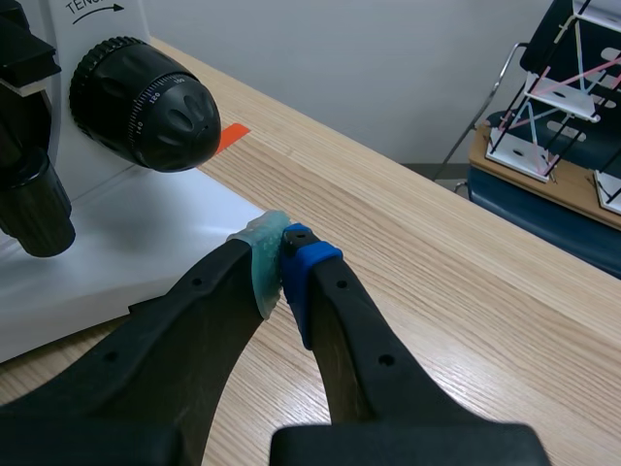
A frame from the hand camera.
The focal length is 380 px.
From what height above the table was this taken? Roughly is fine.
0.24 m
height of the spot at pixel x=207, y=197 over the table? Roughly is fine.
0.06 m
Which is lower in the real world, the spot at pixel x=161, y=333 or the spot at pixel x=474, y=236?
the spot at pixel x=474, y=236
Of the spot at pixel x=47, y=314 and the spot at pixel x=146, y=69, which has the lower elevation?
the spot at pixel x=47, y=314
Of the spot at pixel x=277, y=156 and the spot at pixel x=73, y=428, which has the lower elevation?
the spot at pixel x=277, y=156
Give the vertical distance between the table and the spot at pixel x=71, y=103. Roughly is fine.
0.13 m
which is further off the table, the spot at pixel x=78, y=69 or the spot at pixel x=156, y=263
the spot at pixel x=78, y=69
